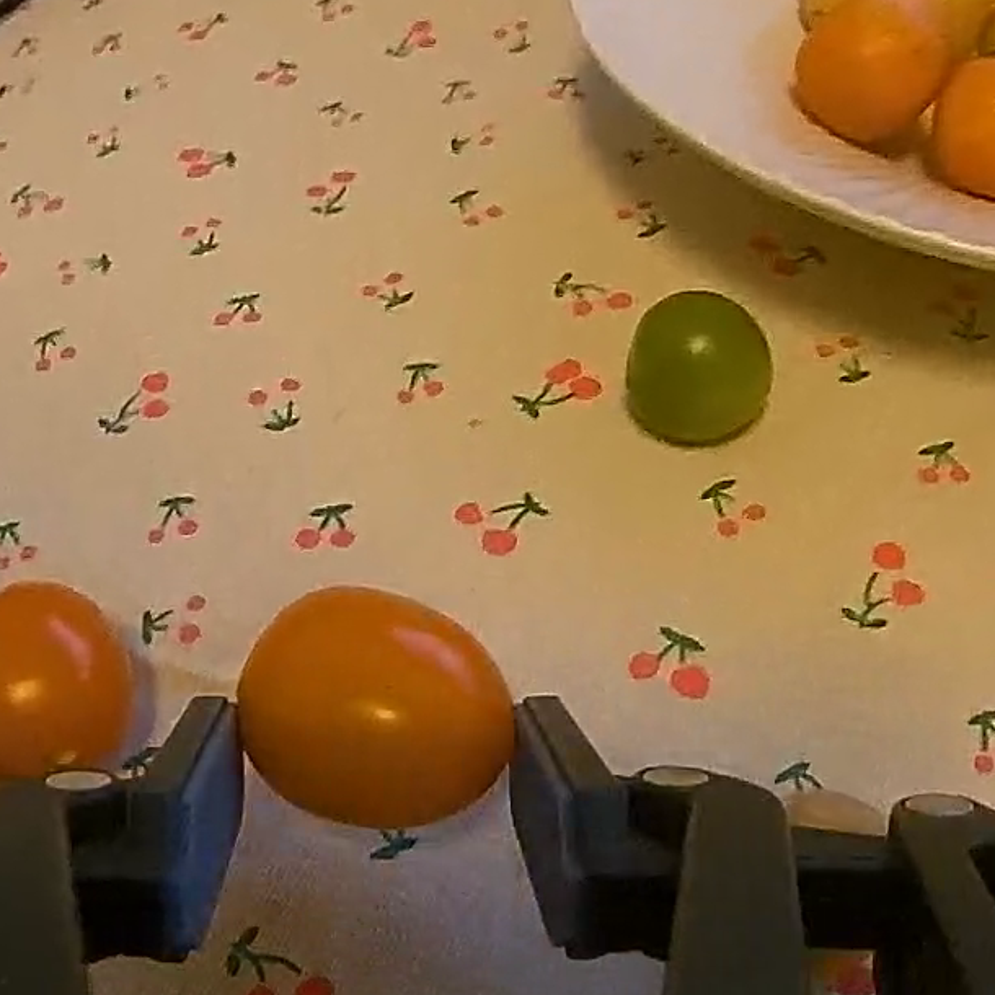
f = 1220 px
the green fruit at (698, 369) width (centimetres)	2.8
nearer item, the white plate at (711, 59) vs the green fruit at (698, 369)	green fruit
